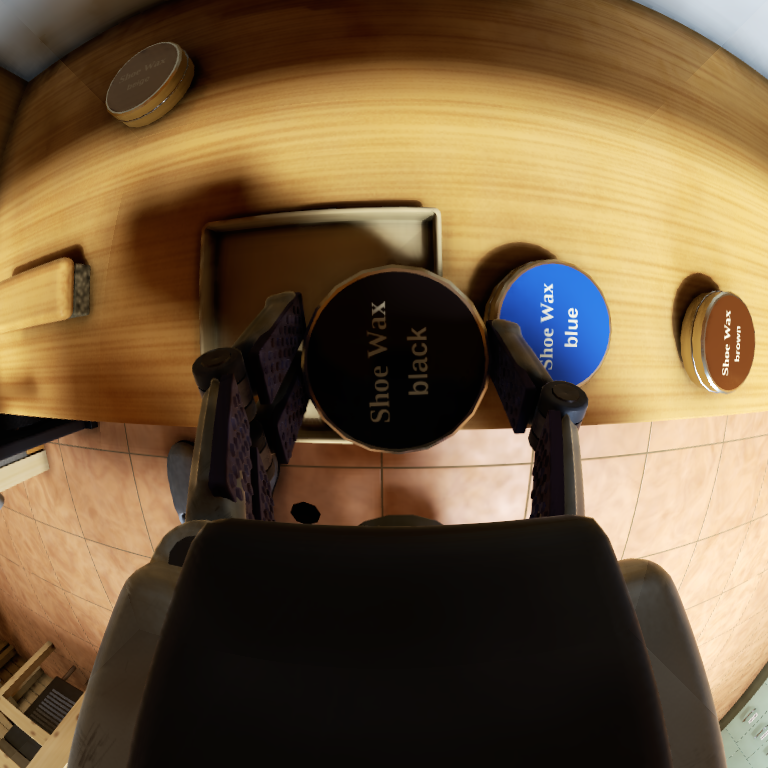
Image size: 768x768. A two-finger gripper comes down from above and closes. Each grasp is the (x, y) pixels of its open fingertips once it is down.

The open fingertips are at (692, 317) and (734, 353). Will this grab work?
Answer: No

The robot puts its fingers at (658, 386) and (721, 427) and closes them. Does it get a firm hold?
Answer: No

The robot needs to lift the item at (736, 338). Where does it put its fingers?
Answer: [[708, 401], [712, 278]]

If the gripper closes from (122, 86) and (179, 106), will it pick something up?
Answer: Yes

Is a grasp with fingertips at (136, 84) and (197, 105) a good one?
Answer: No

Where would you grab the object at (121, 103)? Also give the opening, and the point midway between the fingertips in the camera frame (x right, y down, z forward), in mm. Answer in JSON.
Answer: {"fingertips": [[114, 130], [197, 48]], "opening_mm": 90, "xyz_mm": [-176, -226, 170]}

